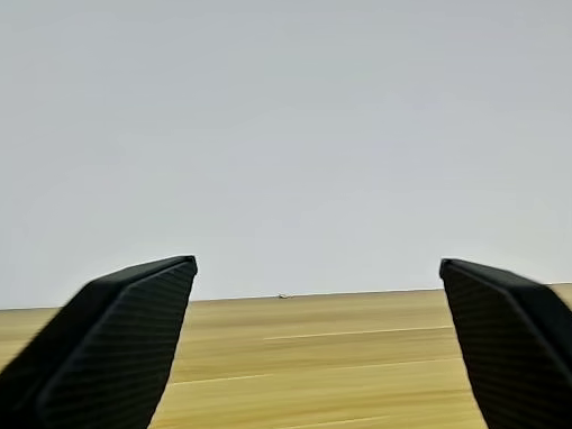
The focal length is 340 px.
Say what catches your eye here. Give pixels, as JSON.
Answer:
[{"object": "plain white wall", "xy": [300, 75]}]

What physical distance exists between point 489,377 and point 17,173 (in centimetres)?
90.7

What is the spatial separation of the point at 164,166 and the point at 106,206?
0.15 meters

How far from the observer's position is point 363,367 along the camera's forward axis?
0.51 metres

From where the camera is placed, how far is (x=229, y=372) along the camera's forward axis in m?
0.51

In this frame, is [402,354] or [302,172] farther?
[302,172]

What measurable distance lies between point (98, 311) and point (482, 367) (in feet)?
0.26

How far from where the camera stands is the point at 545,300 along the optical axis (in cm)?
6.0

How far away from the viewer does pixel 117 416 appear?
6.3 cm

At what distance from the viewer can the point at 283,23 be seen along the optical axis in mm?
767

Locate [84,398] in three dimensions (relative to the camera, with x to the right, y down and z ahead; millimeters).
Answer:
(-32, 29, 55)

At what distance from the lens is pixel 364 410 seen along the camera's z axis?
1.340 feet

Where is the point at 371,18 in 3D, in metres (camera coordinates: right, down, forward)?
(0.193, -0.440, 0.780)

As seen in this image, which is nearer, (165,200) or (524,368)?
(524,368)

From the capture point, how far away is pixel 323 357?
0.54 m

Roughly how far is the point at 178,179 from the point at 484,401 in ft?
2.54

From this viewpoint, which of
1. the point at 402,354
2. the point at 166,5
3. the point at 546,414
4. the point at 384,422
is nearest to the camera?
the point at 546,414

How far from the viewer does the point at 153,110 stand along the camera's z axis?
762 millimetres
